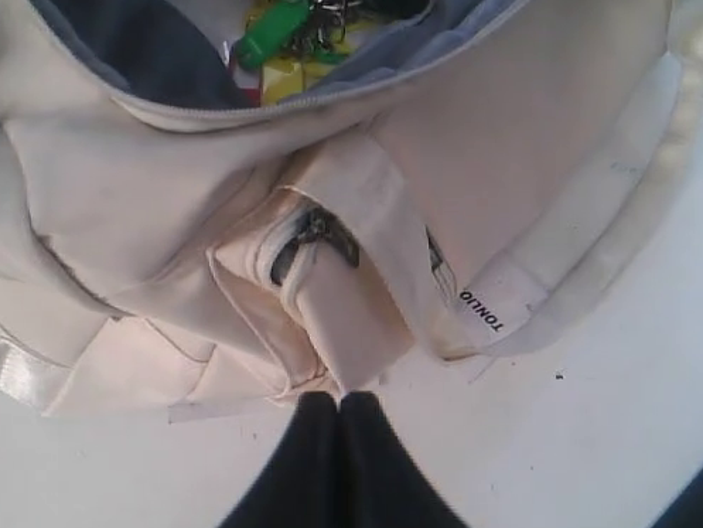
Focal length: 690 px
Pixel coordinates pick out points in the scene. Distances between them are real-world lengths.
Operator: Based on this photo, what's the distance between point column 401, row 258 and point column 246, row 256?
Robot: 6.8 centimetres
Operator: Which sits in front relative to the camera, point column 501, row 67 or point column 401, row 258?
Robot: Point column 401, row 258
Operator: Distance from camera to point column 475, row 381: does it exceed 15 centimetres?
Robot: Yes
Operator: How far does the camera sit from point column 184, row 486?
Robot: 35.1 centimetres
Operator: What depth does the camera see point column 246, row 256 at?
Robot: 23.1 centimetres
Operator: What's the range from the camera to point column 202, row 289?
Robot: 23.6 centimetres
